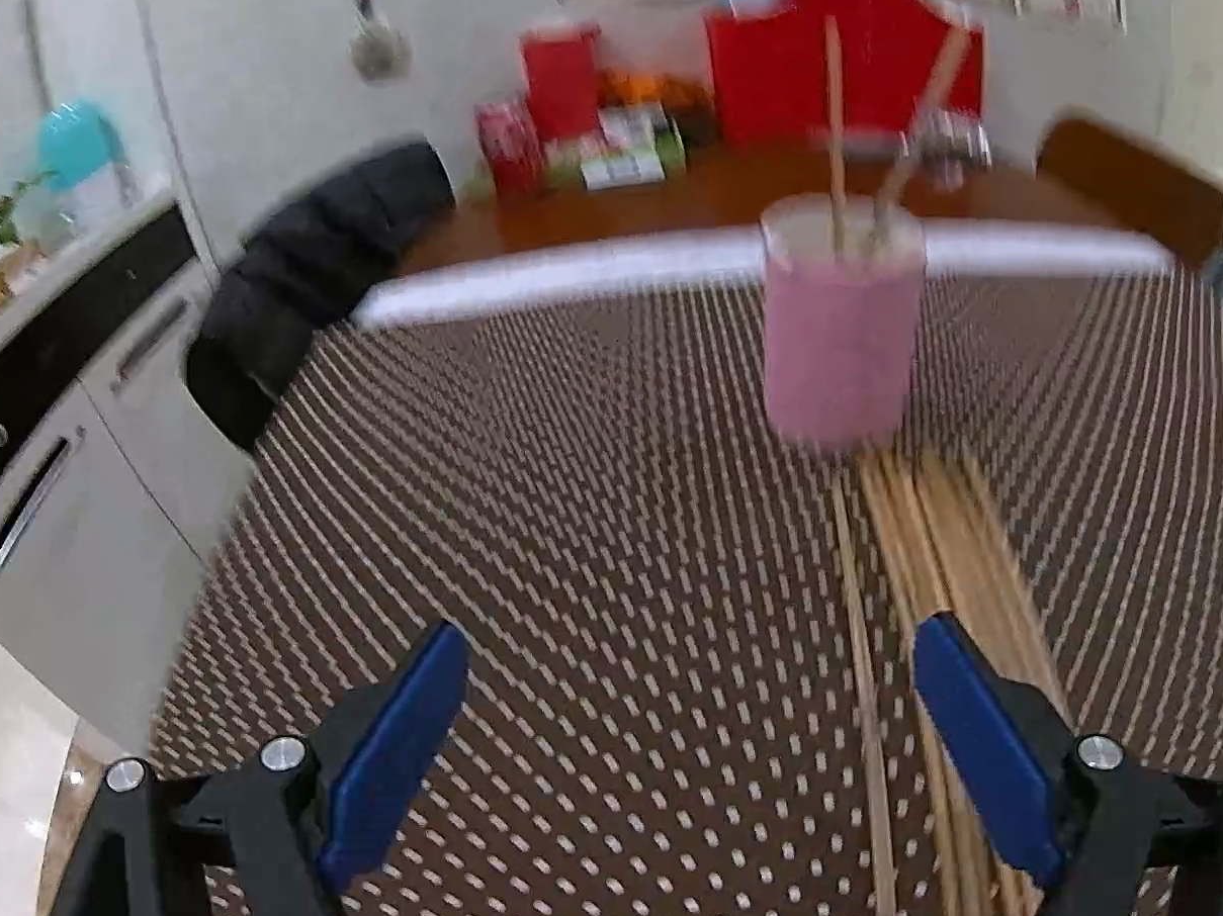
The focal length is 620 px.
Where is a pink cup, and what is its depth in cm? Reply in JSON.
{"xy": [837, 319], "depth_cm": 27.6}
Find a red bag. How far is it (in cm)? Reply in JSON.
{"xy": [764, 60], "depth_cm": 73.9}
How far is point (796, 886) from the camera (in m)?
0.172
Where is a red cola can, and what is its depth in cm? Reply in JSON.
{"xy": [511, 147], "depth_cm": 66.7}
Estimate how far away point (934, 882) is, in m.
0.164
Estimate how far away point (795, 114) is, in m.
0.795
